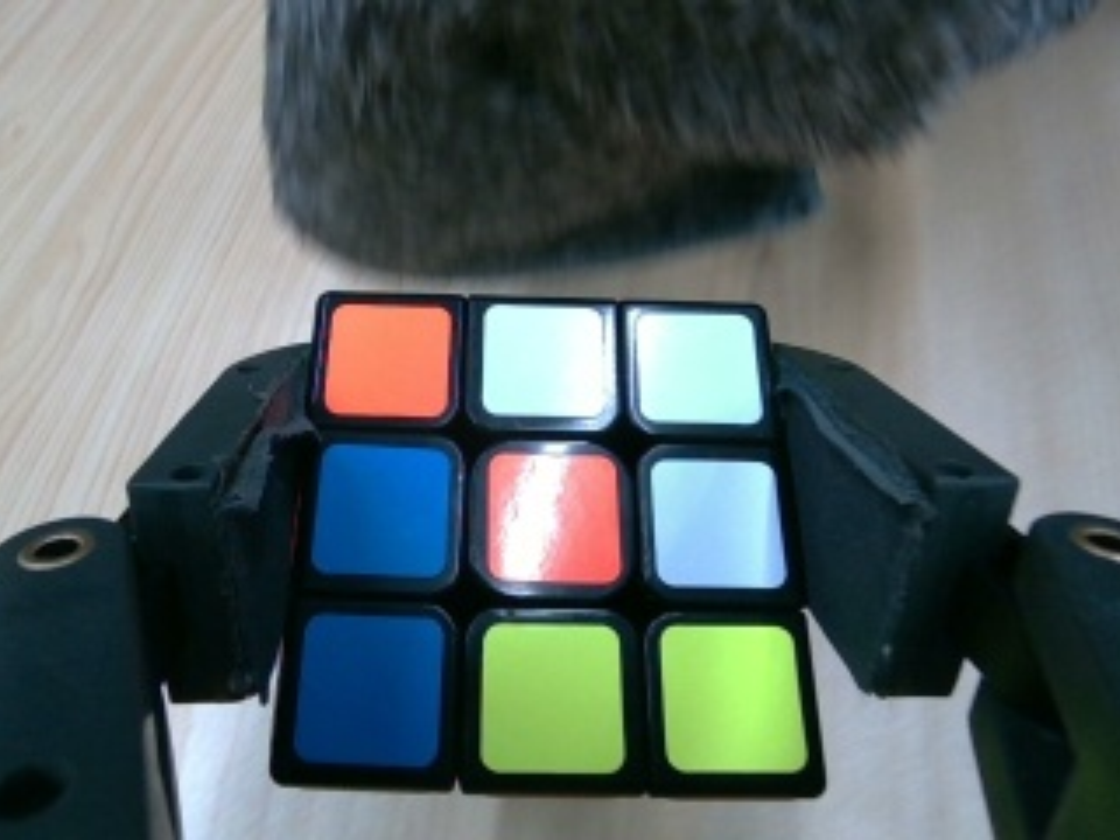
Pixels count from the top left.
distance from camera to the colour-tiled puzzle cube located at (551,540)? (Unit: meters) approximately 0.090 meters
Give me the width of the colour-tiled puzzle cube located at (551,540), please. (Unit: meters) approximately 0.059 meters
